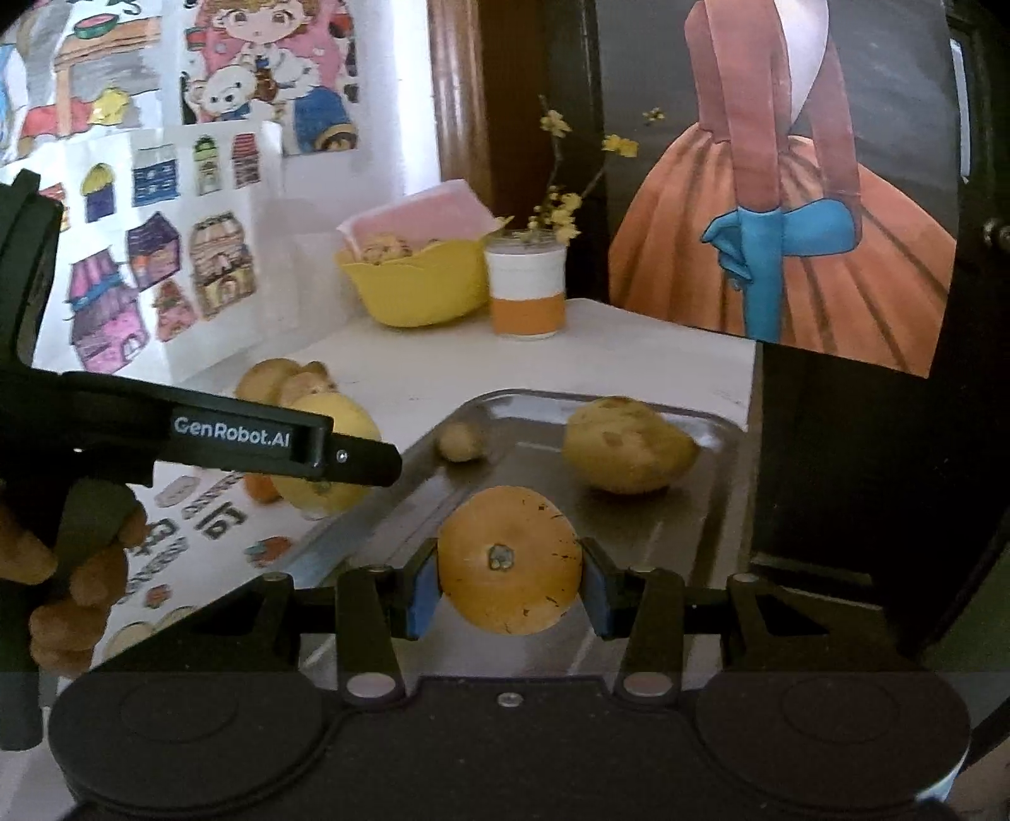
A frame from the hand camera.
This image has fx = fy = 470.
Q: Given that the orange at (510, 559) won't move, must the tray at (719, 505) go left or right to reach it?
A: Left.
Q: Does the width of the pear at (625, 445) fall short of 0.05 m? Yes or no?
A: No.
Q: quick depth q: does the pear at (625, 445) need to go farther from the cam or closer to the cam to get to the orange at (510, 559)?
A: Closer.
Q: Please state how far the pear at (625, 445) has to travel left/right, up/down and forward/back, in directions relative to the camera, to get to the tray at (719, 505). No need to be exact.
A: Right: 0.06 m, down: 0.03 m and forward: 0.00 m.
